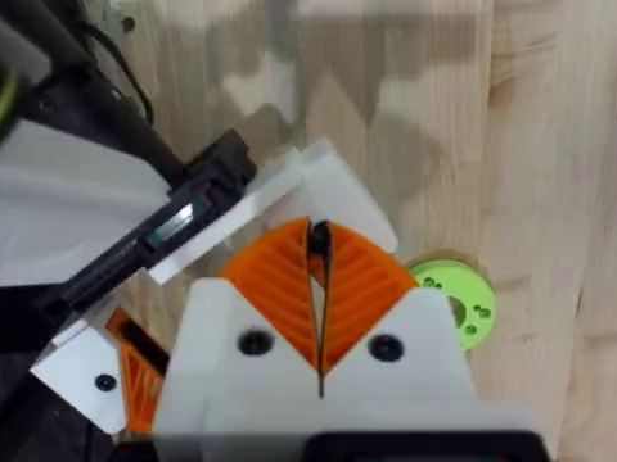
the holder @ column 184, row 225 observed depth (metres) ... 0.177
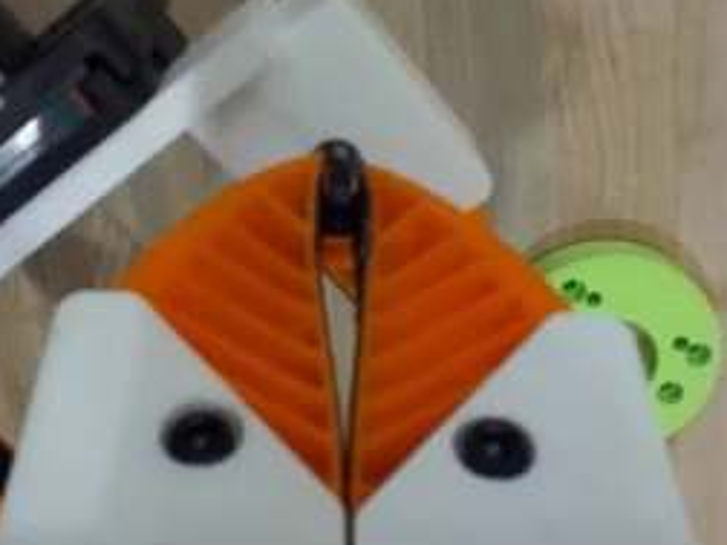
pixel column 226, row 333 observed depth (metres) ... 0.140
